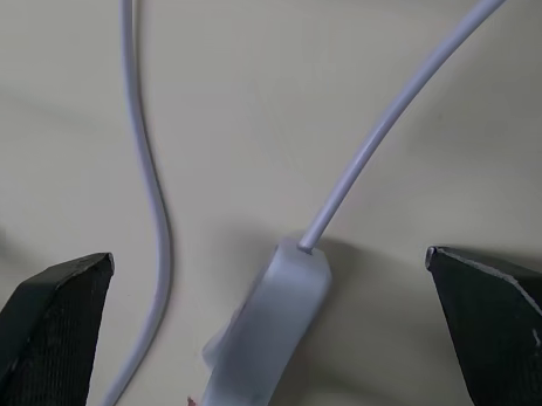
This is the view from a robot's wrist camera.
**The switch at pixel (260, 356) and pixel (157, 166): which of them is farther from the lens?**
Pixel (157, 166)

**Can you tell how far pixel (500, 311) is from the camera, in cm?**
7.9 cm

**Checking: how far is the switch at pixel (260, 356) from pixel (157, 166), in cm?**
7.9 cm

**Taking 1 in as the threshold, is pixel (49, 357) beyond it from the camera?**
Yes

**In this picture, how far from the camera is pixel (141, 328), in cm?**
15.4 cm

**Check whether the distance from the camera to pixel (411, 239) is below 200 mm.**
Yes

